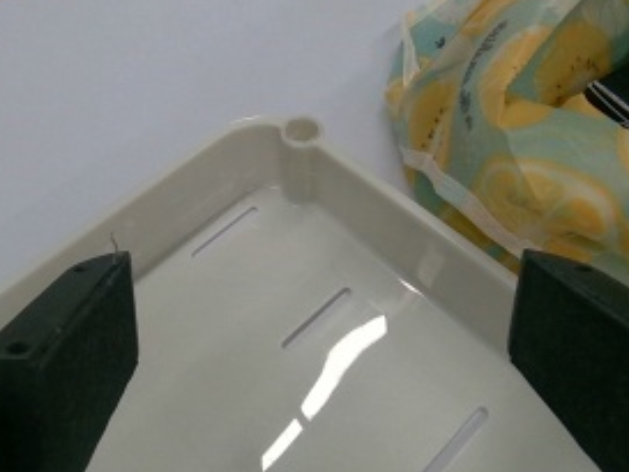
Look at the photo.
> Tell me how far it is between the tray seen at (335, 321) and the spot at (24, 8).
28.0 cm
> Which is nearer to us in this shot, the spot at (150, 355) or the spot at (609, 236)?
The spot at (609, 236)
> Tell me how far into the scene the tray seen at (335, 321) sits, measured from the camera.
19.0 cm
